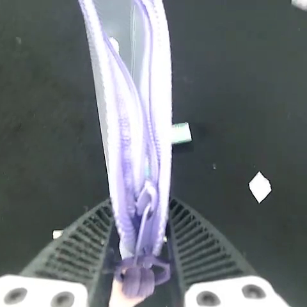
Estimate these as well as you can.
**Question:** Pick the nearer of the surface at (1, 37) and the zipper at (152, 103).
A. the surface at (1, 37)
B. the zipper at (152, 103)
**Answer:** B.

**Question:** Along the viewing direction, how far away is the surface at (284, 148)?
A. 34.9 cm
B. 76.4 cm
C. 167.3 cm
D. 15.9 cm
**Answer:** A.

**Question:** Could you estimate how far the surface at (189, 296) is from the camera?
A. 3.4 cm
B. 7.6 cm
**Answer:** B.

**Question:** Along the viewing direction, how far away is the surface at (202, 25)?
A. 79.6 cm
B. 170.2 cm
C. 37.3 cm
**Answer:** C.

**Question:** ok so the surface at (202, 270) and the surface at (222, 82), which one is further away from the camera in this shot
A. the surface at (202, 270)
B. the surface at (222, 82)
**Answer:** B.

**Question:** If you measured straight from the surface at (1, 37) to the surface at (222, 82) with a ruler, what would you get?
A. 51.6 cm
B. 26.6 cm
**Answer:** B.

